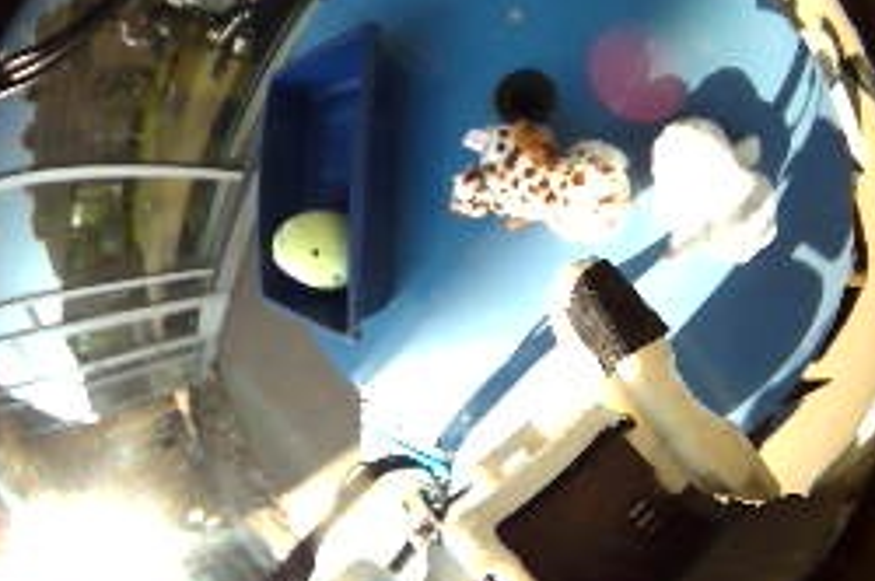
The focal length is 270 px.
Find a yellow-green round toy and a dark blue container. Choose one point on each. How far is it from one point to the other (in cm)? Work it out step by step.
Yellow-green round toy: at (313, 239), depth ~ 31.9 cm
Dark blue container: at (327, 145), depth ~ 41.7 cm
Offset across the image ~ 17.5 cm
Depth offset = 41.7 - 31.9 = 9.8 cm
Total distance = sqrt(offset across the image**2 + depth offset**2) = sqrt(17.5**2 + 9.8**2) = 20.1 cm
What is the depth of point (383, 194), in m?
0.33
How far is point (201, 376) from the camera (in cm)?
317.5
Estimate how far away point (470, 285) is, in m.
0.33
